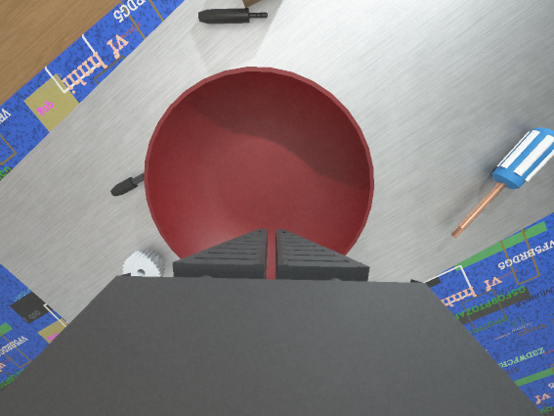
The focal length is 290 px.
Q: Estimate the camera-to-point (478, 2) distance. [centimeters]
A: 22.4 centimeters
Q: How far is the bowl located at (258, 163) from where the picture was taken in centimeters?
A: 26.2 centimeters
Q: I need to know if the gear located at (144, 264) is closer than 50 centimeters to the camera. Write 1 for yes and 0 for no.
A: 1
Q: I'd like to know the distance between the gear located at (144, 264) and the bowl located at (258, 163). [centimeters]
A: 15.1 centimeters
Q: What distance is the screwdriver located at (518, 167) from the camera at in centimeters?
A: 24.0 centimeters
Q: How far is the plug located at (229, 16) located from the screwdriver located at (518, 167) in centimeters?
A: 25.6 centimeters
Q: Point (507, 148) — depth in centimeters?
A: 25.7 centimeters
